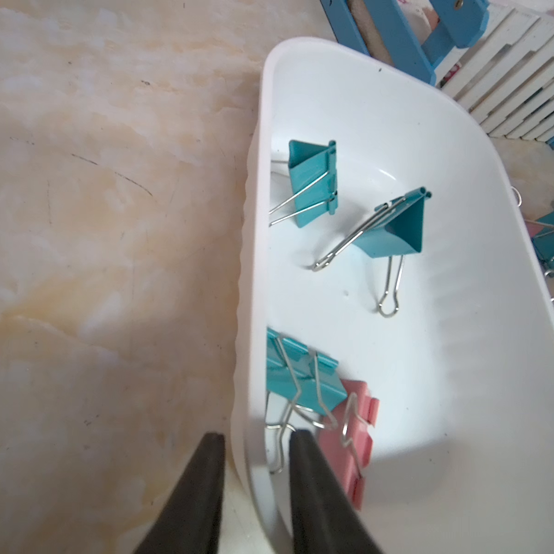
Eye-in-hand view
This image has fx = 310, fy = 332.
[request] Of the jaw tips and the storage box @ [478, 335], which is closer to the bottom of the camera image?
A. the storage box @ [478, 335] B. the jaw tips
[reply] B. the jaw tips
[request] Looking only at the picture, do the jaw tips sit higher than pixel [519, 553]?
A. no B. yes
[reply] B. yes
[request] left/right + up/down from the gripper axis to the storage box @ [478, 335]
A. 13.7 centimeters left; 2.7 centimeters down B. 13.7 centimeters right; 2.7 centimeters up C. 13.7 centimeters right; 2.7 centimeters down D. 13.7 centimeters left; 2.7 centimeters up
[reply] C. 13.7 centimeters right; 2.7 centimeters down
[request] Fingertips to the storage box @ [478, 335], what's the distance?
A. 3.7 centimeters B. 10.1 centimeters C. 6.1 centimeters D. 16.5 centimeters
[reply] D. 16.5 centimeters
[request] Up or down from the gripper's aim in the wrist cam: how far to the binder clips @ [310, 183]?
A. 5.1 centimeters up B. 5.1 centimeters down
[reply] A. 5.1 centimeters up
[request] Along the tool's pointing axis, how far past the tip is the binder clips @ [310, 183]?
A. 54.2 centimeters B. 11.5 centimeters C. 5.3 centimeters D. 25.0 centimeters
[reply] B. 11.5 centimeters
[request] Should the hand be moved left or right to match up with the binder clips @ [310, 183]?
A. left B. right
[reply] B. right
